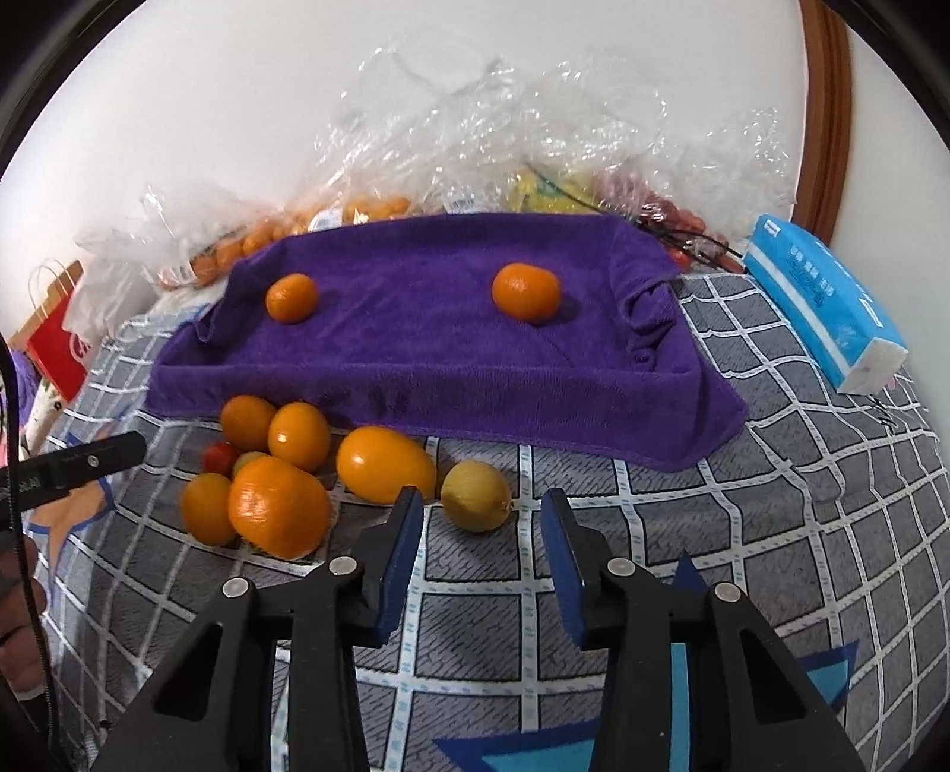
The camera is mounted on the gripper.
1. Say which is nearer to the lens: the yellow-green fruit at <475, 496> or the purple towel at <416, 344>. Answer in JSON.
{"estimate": "yellow-green fruit"}
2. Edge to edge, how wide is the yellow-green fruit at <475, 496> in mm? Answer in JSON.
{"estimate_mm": 27}
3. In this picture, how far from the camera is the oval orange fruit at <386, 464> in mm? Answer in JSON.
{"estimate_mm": 139}
